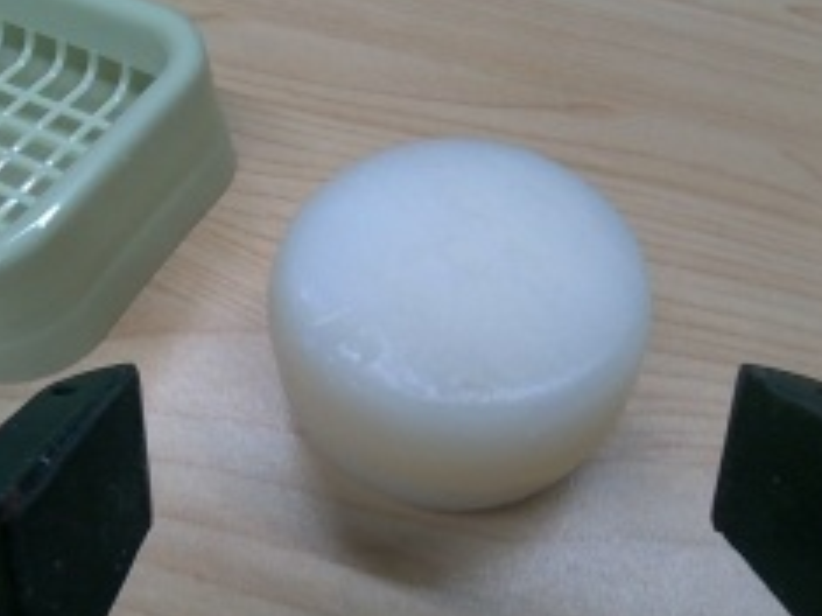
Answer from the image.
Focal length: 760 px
Input: To grasp the round white soap bar, what opening width is needed?
Output: To fit around the round white soap bar, the fingers should spread 6.1 cm.
Input: please estimate depth for the round white soap bar
Output: The picture puts the round white soap bar at a depth of 11.9 cm.
